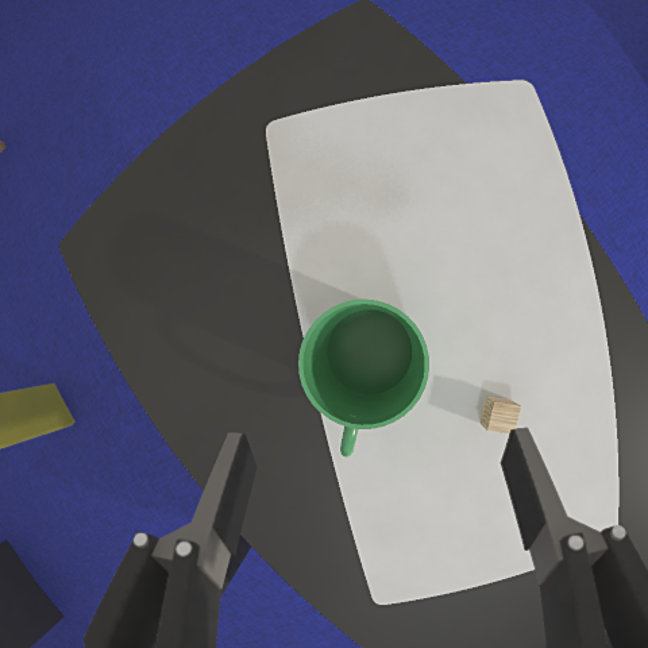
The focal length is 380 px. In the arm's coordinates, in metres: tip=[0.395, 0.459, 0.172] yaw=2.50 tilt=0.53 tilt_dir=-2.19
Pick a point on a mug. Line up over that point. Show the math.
Mug: pixel (363, 366)
Where the gripper would land: (381, 373)
Gap right in the image ≈ -0.016 m
Gap up in the image ≈ 0.007 m
Image right, in the arm's axes = (cos(yaw), sin(yaw)) = (cos(2.50), sin(2.50)) = (-0.801, 0.598)
Image up, in the arm's axes = (-sin(yaw), cos(yaw)) = (-0.598, -0.801)
Move = gap right × image right + gap up × image up = -0.016 × (-0.801, 0.598) + 0.007 × (-0.598, -0.801) = (0.009, -0.015) m
New position = tip + move = (0.395, 0.459) + (0.009, -0.015) = (0.404, 0.444) m
Length of the move = √(0.009² + (-0.015)²) = 0.017 m
Already lined up (within 0.02 m)? 0.017 < 0.02, so yes
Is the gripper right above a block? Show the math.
Block: pixel (500, 415)
Where the gripper would land: (381, 373)
Gap right in the image ≈ 0.107 m
Gap up in the image ≈ -0.039 m
Image right, in the arm's axes = (cos(yaw), sin(yaw)) = (cos(2.50), sin(2.50)) = (-0.801, 0.598)
Image up, in the arm's axes = (-sin(yaw), cos(yaw)) = (-0.598, -0.801)
Move = gap right × image right + gap up × image up = 0.107 × (-0.801, 0.598) + (-0.039) × (-0.598, -0.801) = (-0.062, 0.095) m
New position = tip + move = (0.395, 0.459) + (-0.062, 0.095) = (0.333, 0.554) m
Length of the move = √((-0.062)² + 0.095²) = 0.113 m
Lined up (within 0.02 m)? 0.113 ≥ 0.02, so no
